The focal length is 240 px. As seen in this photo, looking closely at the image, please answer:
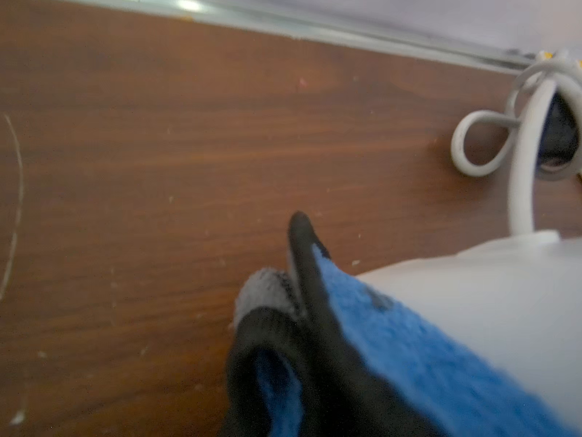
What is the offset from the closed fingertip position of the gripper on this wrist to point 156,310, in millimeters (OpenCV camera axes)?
(-49, -18, 4)

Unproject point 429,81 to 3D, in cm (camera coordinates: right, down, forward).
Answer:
(11.2, -10.4, 21.3)

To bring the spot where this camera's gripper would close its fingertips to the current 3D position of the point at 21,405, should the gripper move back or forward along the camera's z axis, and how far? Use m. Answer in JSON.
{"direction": "back", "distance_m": 0.018}

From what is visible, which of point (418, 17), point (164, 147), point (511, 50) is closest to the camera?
point (164, 147)

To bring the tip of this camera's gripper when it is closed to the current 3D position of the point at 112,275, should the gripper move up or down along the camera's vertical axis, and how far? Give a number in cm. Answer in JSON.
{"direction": "up", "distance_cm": 3.3}

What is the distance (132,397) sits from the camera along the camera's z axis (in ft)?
0.285

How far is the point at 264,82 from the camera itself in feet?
0.495

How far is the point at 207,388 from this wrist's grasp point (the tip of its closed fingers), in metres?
0.031

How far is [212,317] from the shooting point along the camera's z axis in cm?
10.5

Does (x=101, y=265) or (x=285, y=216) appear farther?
(x=285, y=216)

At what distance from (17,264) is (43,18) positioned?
0.108m

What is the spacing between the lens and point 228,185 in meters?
0.123

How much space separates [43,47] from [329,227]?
0.522ft

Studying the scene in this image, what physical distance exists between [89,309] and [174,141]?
3.08 inches

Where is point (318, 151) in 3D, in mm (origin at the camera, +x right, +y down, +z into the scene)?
(16, -38, 152)

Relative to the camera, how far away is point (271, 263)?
0.399 ft

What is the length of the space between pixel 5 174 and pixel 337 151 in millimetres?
159

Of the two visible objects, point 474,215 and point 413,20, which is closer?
point 474,215

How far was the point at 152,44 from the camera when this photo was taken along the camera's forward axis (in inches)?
5.07

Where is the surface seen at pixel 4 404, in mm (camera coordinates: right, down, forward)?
(-98, 59, 73)

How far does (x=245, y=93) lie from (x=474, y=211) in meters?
0.177

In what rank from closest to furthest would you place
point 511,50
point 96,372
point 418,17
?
point 96,372 → point 418,17 → point 511,50

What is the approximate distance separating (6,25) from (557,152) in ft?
0.972

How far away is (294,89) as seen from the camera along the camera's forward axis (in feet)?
0.520

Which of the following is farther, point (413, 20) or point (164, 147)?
point (413, 20)

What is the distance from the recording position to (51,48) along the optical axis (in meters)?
0.108

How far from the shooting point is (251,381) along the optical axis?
0.064 meters
